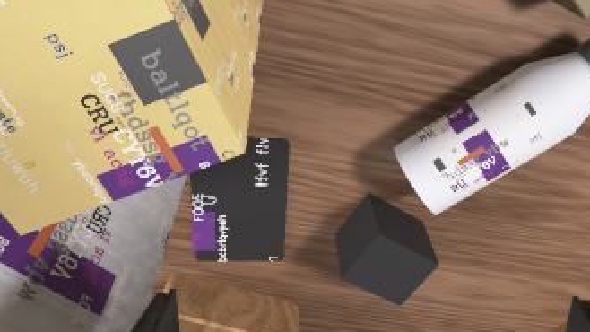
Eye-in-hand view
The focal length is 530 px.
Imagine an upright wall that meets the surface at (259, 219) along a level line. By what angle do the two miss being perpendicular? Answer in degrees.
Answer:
0 deg.
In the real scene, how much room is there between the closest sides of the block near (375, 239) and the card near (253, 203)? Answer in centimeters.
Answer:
3.0 cm.
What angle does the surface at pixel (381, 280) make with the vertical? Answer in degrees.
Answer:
90 deg.
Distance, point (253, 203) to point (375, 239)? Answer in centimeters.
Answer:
7.6 cm.
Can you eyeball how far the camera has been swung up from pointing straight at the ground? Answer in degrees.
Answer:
32 deg.
